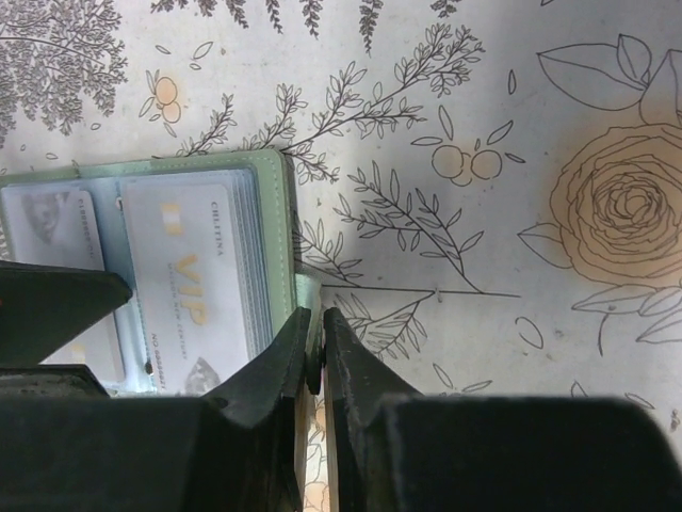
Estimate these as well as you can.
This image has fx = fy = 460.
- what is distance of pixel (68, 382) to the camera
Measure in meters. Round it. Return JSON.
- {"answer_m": 0.11}
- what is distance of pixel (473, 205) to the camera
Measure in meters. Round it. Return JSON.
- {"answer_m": 0.13}
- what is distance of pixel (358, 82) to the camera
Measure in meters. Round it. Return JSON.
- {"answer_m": 0.14}
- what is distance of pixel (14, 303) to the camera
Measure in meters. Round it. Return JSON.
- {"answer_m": 0.17}
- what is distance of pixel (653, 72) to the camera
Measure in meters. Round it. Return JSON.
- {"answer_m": 0.11}
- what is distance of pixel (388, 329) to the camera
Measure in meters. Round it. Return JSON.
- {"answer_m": 0.15}
